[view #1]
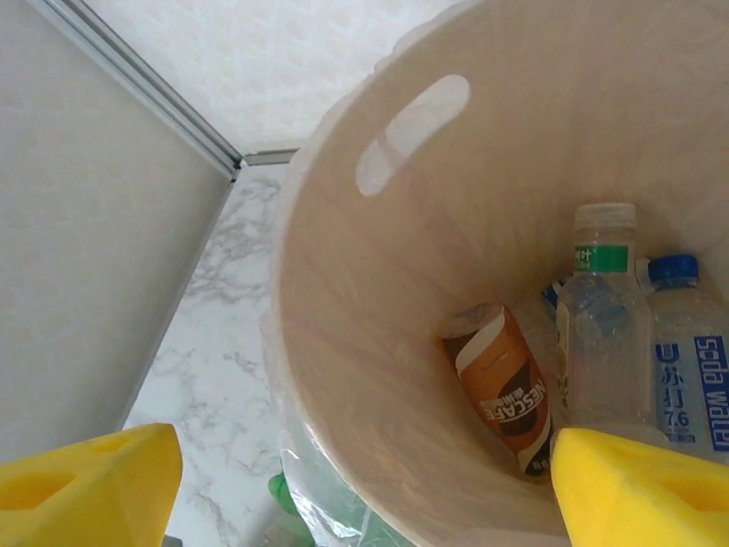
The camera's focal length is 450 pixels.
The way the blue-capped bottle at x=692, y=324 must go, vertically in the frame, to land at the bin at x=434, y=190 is up.
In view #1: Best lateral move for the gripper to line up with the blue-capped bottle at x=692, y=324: right.
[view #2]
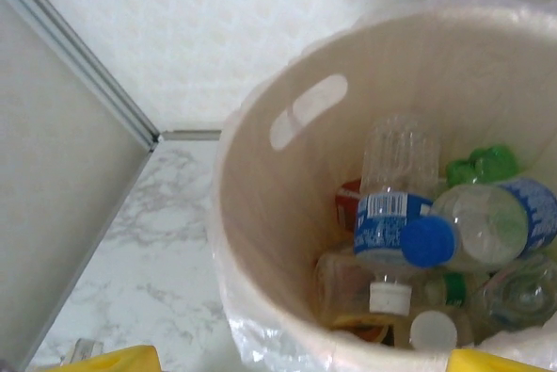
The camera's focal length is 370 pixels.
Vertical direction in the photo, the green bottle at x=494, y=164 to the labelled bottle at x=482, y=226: down.
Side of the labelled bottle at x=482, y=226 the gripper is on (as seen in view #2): left
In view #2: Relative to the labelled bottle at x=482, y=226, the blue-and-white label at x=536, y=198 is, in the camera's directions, 0.04m right, 0.02m up and 0.01m forward.
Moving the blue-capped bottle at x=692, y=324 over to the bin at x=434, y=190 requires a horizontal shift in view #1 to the left.
